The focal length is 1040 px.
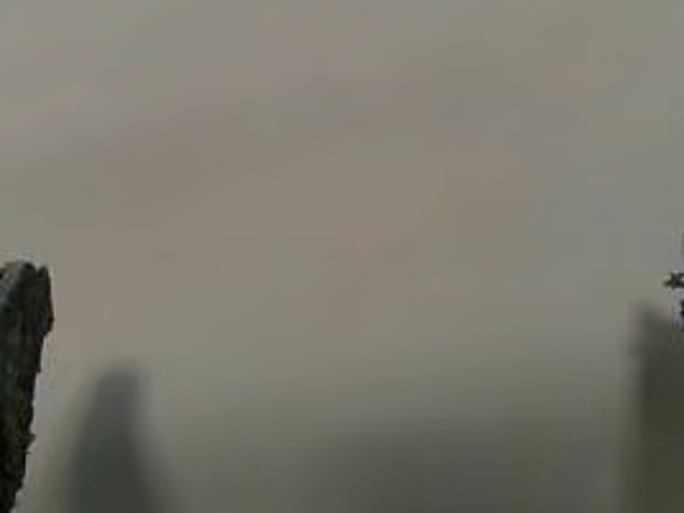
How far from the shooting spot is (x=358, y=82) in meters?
0.139

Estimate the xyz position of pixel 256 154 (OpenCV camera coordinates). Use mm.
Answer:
(-11, -14, 137)

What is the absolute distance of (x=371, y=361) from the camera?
0.126 m

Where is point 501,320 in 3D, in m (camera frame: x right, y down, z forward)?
(0.019, 0.007, 0.125)

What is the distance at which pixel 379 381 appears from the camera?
12.5cm

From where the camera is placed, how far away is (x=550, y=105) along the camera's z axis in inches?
5.23

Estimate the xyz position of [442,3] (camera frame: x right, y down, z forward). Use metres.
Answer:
(0.014, -0.035, 0.143)

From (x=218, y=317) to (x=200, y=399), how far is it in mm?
10

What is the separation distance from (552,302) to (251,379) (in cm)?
3.7

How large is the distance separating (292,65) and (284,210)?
0.022 m

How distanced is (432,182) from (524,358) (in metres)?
0.024

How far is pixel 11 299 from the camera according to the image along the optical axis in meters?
0.096

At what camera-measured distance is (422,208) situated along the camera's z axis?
0.427 ft

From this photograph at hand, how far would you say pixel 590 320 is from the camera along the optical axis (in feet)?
0.405

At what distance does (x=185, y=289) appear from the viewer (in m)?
0.131

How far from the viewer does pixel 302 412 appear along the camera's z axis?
126 mm

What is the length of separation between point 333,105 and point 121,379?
0.148 feet

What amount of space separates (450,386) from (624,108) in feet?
0.135
